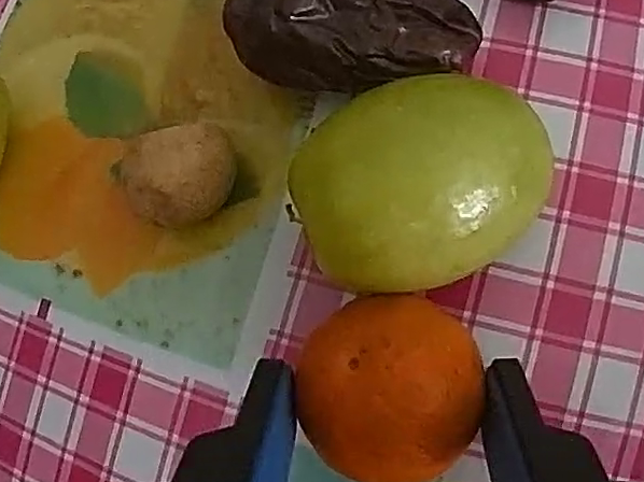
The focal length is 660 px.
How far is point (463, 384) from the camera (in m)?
0.109
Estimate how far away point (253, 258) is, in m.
0.148
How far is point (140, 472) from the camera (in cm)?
13.7
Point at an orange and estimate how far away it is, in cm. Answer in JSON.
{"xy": [387, 380], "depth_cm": 10.7}
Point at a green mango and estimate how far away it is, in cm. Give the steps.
Position in the image: (417, 181)
Endpoints: (306, 232), (544, 126)
Span in the image = √((544 − 306)² + (232 − 126)²) = 261 px
Physical span ≈ 4.8 cm
Distance = focal length × physical span / span in the image = 660 × 4.8 / 261 = 12.1 cm
